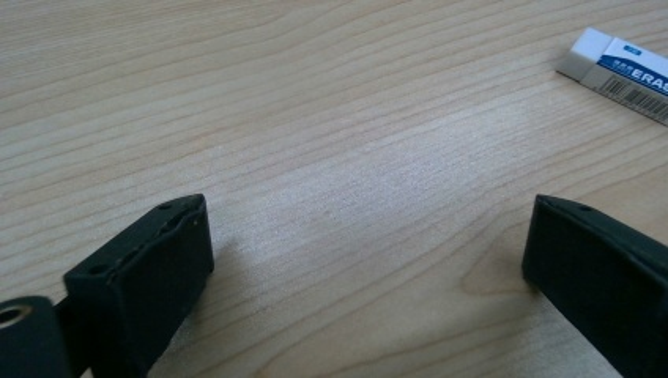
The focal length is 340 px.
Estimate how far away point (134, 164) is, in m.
0.11
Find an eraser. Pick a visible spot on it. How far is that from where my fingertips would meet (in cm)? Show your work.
Where the fingertips would meet: pixel (363, 211), depth ≈ 11.4 cm
Eraser: pixel (615, 66), depth ≈ 11.9 cm
Forward = object depth − fingertip depth = 11.9 − 11.4 = 0.5 cm
Right of the fingertips ≈ 8.9 cm
Down from the fingertips ≈ -5.1 cm
Straight-line distance = √(forward² + right² + down²) = √(0.5² + 8.9² + (-5.1)²) = 10.3 cm
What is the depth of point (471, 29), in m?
0.14
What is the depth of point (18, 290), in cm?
9.5
